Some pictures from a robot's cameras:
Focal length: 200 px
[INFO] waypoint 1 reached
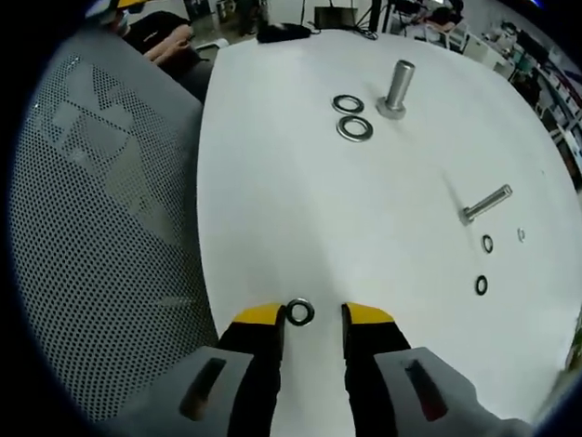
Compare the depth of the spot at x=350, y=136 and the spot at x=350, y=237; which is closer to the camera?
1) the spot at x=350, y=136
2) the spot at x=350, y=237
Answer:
2
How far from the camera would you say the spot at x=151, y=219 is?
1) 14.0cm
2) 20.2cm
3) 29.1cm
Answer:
1
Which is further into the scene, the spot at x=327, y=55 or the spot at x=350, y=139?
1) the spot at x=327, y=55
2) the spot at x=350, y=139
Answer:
1
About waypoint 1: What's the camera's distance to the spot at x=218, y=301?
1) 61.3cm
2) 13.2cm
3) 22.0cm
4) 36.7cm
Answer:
2
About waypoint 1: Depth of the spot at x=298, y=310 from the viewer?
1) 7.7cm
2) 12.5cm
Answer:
2
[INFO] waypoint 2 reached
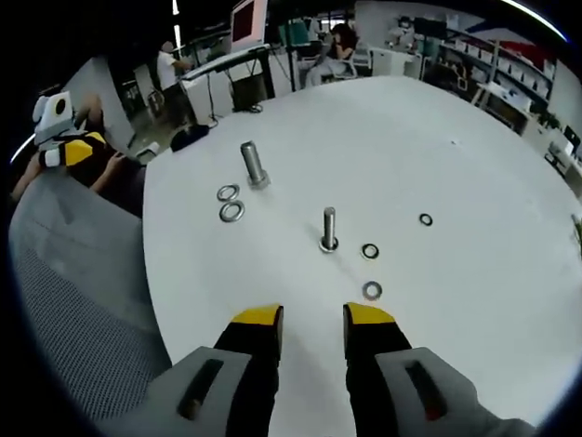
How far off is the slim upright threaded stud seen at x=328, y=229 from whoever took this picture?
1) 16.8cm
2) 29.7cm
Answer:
1
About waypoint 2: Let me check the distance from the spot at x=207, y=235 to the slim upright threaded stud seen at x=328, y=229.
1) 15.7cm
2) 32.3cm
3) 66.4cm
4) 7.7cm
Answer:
1
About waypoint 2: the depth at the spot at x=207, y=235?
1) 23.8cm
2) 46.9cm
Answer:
1
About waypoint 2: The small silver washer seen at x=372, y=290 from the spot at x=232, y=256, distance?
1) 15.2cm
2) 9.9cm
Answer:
1
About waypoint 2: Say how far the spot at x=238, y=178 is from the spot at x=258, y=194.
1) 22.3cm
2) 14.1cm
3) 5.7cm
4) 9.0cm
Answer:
3
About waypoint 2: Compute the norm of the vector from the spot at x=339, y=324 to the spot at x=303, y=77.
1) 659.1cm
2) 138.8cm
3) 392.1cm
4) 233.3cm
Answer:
4
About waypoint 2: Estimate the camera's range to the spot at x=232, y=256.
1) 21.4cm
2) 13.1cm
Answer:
1
